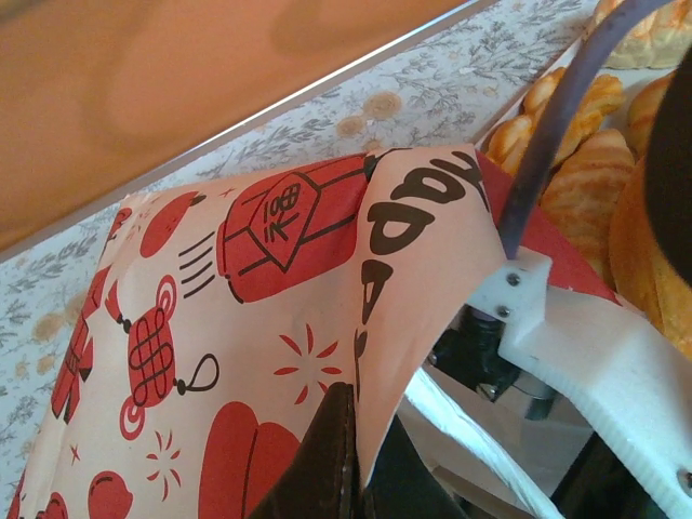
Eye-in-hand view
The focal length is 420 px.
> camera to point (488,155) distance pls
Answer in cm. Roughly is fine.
36
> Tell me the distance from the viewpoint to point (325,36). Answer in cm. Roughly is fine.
47
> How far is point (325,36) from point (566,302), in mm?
443
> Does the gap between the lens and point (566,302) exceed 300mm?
no
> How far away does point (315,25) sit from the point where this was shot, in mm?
454
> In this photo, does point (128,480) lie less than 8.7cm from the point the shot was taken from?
no
